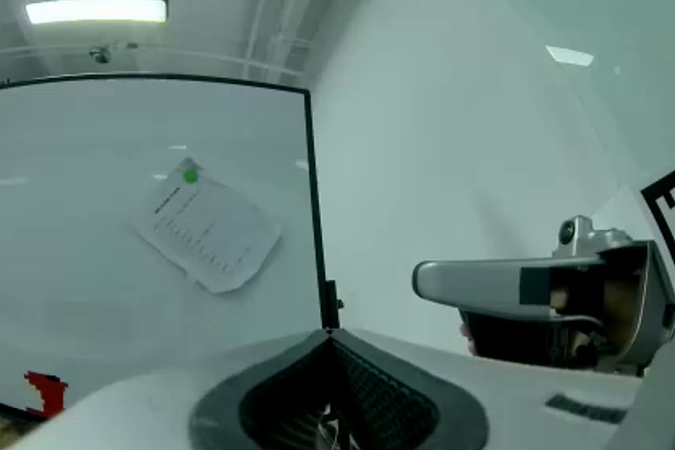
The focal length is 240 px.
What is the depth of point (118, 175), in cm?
47.2
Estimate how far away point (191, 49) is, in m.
2.129
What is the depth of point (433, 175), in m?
0.867
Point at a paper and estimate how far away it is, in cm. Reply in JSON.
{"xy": [209, 230], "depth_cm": 51.2}
